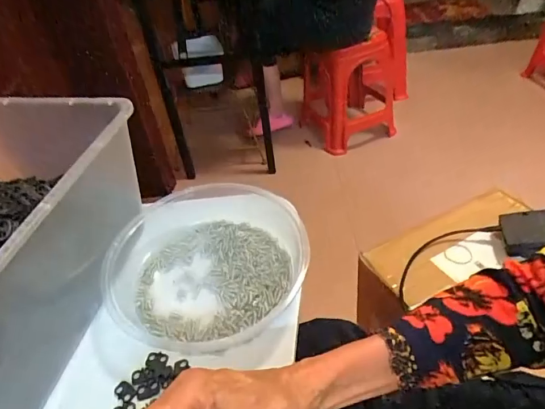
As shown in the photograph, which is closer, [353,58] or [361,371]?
[361,371]

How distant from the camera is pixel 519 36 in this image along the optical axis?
88.35 inches

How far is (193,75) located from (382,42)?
2.587 feet

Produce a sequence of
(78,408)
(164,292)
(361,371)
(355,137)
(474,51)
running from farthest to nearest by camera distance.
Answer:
(474,51), (355,137), (164,292), (78,408), (361,371)

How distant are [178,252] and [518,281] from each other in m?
0.31

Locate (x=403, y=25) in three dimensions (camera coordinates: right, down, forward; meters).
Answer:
(0.657, -0.892, 2.029)

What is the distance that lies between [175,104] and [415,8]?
171.1 cm

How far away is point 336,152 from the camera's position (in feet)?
6.01

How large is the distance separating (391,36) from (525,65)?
97.2 cm

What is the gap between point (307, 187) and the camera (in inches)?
81.49

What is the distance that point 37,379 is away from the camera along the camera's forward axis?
34.2 centimetres

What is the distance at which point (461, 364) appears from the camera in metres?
0.31

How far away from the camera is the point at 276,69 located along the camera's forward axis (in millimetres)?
1898

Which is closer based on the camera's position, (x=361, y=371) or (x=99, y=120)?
(x=361, y=371)

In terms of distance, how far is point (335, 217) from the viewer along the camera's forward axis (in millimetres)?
2225

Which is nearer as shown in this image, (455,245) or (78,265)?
(78,265)

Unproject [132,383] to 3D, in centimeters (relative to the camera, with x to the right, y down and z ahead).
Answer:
(-11.5, 14.7, 33.4)

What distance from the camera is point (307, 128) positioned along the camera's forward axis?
194.3 centimetres

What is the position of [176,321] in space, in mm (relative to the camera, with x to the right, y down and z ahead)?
(-87, 106, 368)

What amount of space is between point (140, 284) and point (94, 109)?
0.18 meters

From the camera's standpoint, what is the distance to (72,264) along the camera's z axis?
406 millimetres

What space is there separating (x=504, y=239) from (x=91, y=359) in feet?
2.10

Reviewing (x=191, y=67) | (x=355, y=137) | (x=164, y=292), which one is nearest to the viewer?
(x=164, y=292)
